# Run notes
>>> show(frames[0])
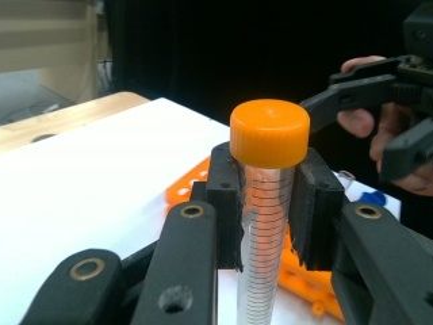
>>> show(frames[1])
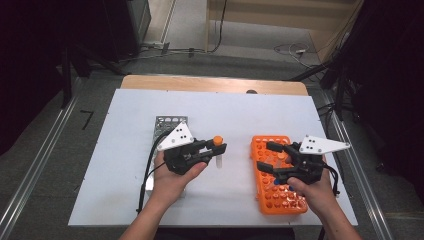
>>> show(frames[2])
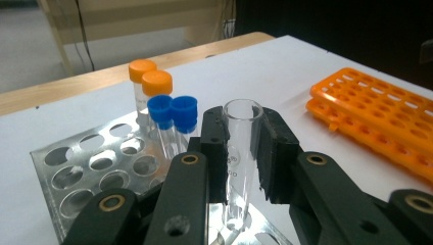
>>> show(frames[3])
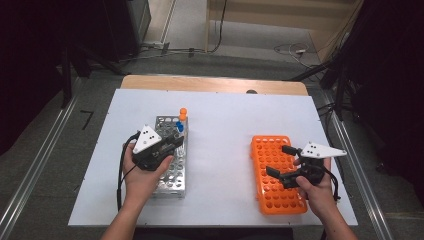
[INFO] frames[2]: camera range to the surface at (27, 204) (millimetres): 206
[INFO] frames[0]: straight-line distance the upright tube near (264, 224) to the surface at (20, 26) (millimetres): 1723
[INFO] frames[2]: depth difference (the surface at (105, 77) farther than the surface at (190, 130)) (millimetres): 287
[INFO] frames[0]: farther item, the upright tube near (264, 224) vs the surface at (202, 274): upright tube near (264, 224)
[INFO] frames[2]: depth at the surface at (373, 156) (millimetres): 287
